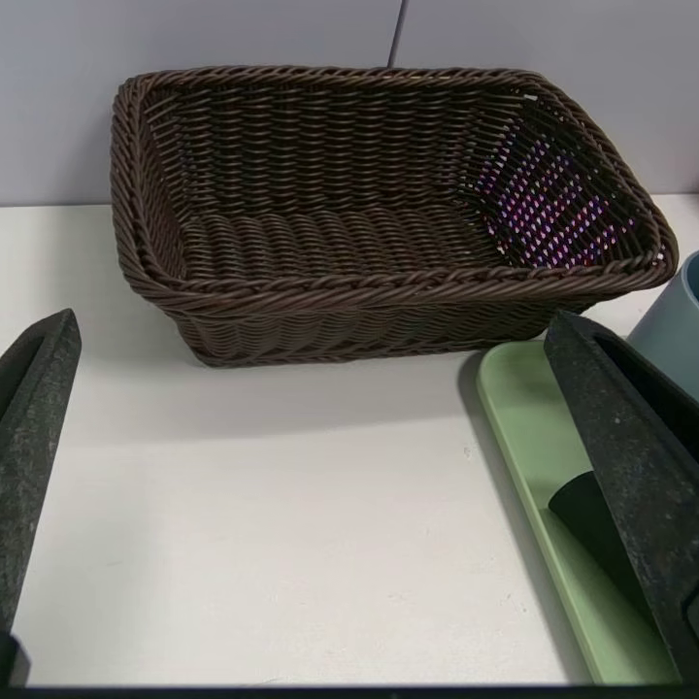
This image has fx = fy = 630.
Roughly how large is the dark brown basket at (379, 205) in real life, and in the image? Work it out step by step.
True size ~ 29.7 cm
Opposite edges: (113, 223), (648, 194)
Size in the image = sqrt((648 - 113)**2 + (223 - 194)**2) = 536 px
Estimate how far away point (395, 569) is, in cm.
31.1
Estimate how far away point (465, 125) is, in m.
0.442
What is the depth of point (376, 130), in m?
0.434
